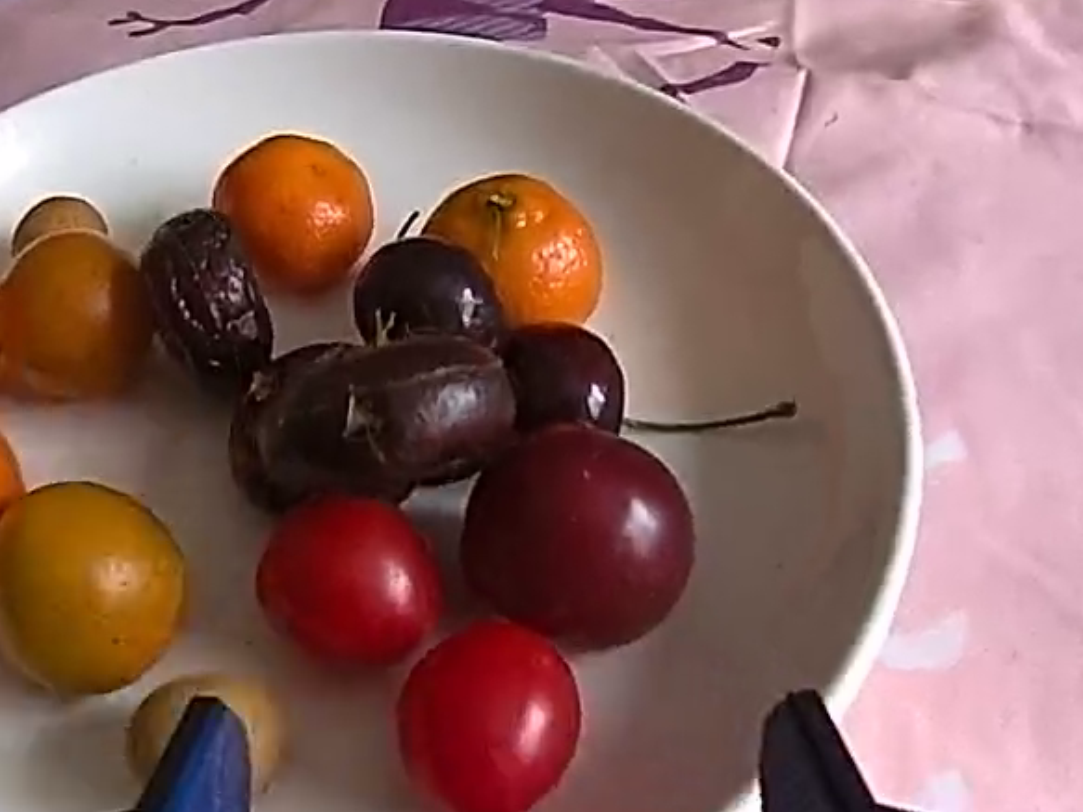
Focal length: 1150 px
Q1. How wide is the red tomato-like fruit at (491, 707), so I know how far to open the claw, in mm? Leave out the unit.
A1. 30

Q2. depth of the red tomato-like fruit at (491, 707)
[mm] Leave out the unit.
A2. 169

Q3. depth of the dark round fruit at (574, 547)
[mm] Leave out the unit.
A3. 184

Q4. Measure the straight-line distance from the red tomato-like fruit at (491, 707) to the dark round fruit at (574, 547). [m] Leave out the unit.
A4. 0.031

